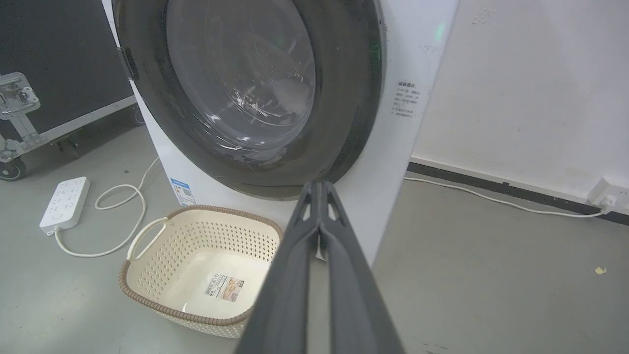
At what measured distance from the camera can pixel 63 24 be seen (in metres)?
0.813

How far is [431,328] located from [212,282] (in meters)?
0.532

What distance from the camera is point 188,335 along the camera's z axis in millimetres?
507

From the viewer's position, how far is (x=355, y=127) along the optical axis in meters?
0.329

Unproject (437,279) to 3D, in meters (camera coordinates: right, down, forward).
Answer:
(0.329, 0.275, 0.630)

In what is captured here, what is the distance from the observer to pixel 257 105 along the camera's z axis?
489 millimetres

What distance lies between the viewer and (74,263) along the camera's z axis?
2.059 feet

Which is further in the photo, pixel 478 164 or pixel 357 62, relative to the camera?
pixel 478 164

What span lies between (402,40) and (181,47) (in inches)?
15.89

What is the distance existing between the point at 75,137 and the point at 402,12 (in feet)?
5.049

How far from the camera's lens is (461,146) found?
86.1 centimetres

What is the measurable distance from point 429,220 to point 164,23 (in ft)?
2.819

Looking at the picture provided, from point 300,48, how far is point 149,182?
830 millimetres

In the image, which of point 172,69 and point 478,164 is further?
point 478,164

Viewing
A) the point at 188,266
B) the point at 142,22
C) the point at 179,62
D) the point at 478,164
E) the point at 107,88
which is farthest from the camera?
the point at 107,88

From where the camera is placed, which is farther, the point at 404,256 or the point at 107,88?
the point at 107,88

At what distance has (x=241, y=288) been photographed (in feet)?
1.925

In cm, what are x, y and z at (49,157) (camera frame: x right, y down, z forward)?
(-119.0, -8.4, 102.6)

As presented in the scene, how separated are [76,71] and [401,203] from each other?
1.343m

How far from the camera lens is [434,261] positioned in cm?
67.0

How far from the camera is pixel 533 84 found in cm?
67.5

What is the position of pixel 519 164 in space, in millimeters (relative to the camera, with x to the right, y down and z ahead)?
(719, -39, 813)

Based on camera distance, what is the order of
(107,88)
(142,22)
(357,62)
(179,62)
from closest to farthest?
1. (357,62)
2. (142,22)
3. (179,62)
4. (107,88)
